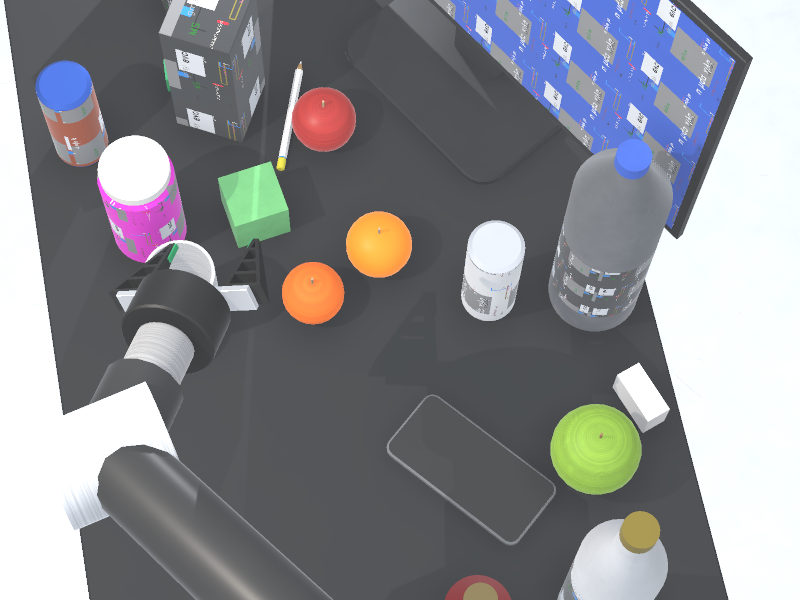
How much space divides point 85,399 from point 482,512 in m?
0.395

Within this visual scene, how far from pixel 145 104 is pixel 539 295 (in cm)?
44.6

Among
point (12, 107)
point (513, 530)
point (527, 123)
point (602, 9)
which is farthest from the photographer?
point (12, 107)

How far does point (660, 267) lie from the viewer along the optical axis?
2.674 metres

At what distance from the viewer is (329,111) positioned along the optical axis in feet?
6.206

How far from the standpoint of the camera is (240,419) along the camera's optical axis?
6.033 feet

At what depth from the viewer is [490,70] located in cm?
194.2

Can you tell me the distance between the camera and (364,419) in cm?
184.1

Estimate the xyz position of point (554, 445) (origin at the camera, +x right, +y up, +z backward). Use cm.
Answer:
(14.3, -13.5, -178.1)

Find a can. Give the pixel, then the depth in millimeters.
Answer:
(492, 270), 1756 millimeters

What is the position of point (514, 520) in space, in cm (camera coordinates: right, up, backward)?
(10.7, -20.6, -180.0)

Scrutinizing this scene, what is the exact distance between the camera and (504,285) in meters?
1.789

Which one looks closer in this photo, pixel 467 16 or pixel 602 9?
pixel 602 9

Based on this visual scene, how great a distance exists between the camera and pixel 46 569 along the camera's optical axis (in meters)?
2.509

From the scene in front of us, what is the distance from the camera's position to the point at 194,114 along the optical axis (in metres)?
1.915

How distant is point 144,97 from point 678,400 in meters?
0.970

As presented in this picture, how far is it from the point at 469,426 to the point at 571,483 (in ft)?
0.386

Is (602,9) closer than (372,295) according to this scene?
Yes
